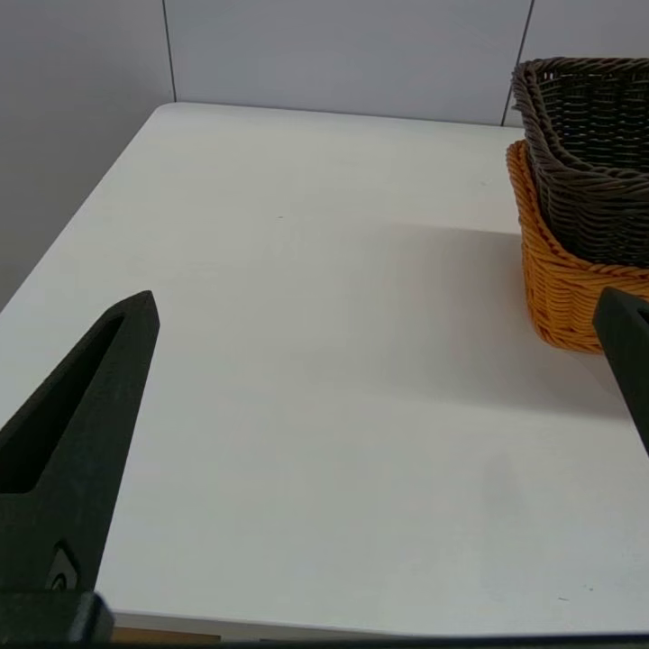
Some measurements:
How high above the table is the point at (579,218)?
Approximately 4.3 inches.
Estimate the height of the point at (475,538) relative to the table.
Approximately 0.0 inches.
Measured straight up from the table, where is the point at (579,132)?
Approximately 4.0 inches.
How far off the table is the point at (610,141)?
Approximately 3.8 inches.
